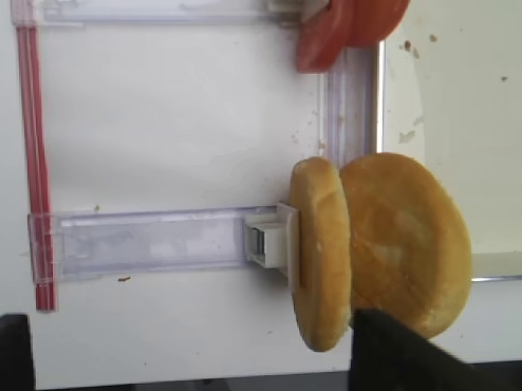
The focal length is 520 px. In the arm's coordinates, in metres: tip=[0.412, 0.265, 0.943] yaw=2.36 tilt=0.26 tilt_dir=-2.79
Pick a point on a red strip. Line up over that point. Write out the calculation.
Red strip: pixel (26, 34)
Spot straight below the gripper: (153, 237)
Error right in the image ~ -0.065 m
Error up in the image ~ 0.109 m
Image right, in the arm's axes = (cos(yaw), sin(yaw)) = (cos(2.36), sin(2.36)) = (-0.710, 0.704)
Image up, in the arm's axes = (-sin(yaw), cos(yaw)) = (-0.704, -0.710)
Move = error right * image right + error up * image up = -0.065 * (-0.710, 0.704) + 0.109 * (-0.704, -0.710) = (-0.031, -0.123) m
New position = tip + move = (0.412, 0.265) + (-0.031, -0.123) = (0.381, 0.142) m
Distance to move = sqrt((-0.031)**2 + (-0.123)**2) = 0.127 m
Lined up before moving (within 0.02 m)? 0.127 >= 0.02, so no
